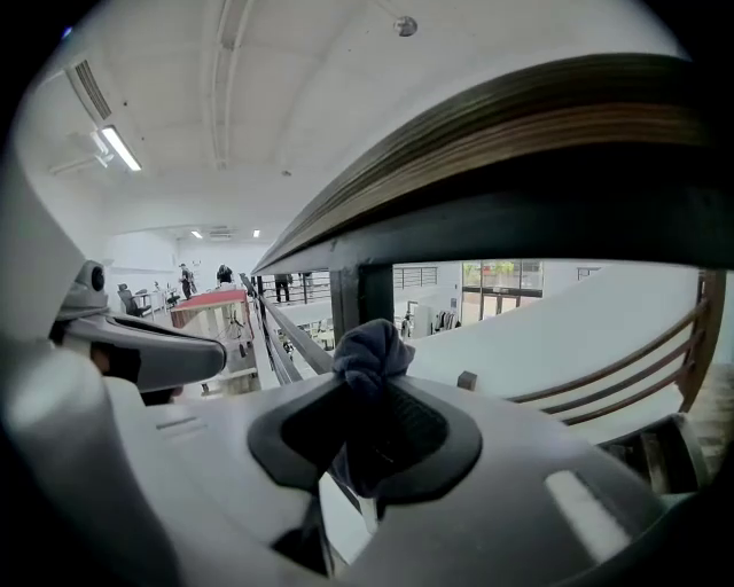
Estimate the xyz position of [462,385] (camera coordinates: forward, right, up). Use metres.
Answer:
(1.387, 0.866, -0.900)

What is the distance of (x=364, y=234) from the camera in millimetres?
128

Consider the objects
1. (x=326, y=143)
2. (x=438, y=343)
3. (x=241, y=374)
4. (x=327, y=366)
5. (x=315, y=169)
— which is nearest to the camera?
(x=327, y=366)

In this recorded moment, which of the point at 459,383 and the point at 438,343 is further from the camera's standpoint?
the point at 438,343

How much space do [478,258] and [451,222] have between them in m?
0.022

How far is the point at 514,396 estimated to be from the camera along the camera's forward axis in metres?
1.089

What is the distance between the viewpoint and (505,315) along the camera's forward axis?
3.926 feet

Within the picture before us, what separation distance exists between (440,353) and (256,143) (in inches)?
185.15

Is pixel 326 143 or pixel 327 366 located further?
pixel 326 143

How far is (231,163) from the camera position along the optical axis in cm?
272.4

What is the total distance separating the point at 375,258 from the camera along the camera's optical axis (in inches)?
4.91

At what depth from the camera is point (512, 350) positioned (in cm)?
114.5

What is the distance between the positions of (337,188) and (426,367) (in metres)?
2.095

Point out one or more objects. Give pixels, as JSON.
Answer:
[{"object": "dark blue cloth", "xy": [367, 353]}]

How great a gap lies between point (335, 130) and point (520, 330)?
4070mm

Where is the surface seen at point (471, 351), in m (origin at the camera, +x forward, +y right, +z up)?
(1.433, 0.949, -0.578)

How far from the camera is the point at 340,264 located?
162 millimetres

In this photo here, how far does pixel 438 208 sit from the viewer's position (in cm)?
8.1
